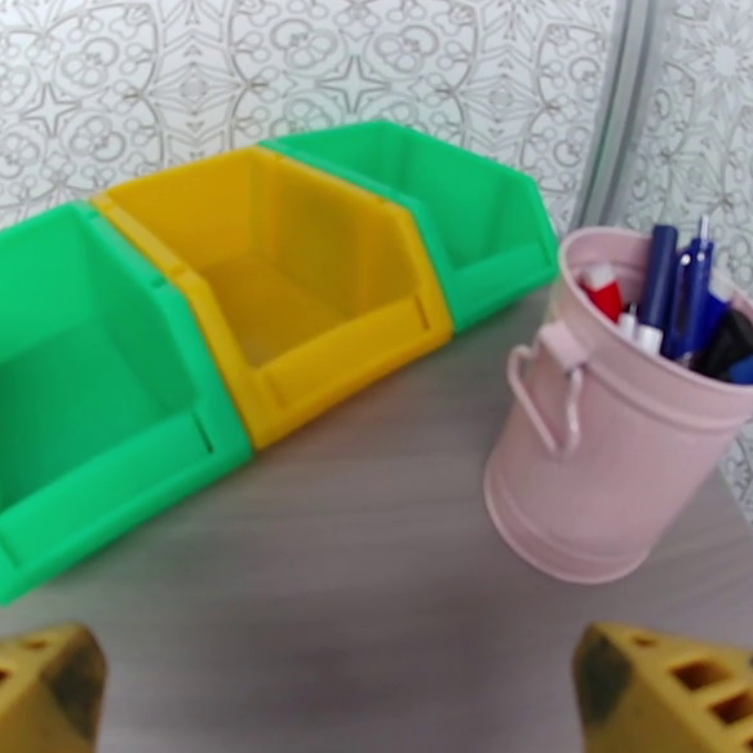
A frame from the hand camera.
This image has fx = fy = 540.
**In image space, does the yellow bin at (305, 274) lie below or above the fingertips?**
Above

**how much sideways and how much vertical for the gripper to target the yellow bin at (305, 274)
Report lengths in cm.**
Left by 2.6 cm, then up by 0.1 cm

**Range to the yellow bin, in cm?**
About 32.8 cm

